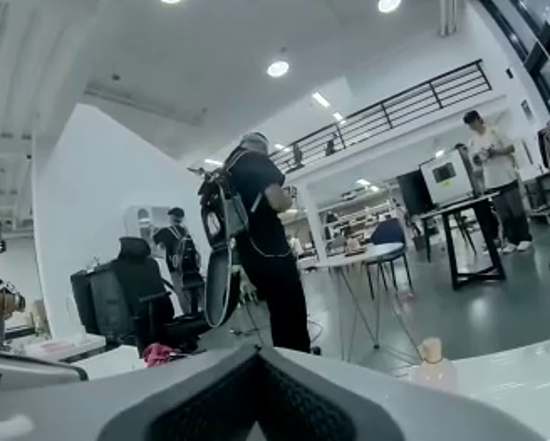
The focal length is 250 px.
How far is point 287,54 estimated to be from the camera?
5.48m

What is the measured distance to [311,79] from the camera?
6.42 metres

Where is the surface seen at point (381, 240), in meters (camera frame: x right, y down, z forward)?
(1.209, 0.225, 2.774)

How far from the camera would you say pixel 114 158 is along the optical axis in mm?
2992

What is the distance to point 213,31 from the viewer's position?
4.37 m

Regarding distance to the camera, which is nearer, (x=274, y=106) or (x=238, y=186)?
(x=238, y=186)

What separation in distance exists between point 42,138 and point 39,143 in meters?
0.17

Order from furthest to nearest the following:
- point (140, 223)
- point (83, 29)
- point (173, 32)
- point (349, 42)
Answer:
1. point (349, 42)
2. point (173, 32)
3. point (140, 223)
4. point (83, 29)

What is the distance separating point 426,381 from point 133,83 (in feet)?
22.24

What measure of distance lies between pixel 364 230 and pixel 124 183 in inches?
205.20

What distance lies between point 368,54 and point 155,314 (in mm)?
6989

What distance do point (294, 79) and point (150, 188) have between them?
498.6 centimetres

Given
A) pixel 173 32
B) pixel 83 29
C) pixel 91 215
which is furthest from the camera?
pixel 173 32

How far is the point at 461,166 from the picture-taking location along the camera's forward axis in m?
1.93

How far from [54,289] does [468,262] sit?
425.5 centimetres

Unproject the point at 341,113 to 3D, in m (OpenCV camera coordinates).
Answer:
(1.817, -2.916, 6.551)

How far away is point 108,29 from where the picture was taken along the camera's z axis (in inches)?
45.48

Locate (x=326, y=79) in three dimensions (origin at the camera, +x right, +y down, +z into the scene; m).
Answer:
(1.416, -3.819, 6.368)

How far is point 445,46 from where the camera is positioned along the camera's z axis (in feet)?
14.71

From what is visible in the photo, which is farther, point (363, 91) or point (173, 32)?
point (363, 91)

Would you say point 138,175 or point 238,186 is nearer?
point 238,186

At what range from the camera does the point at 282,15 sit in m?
4.40

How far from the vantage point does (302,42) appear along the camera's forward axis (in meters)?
5.20
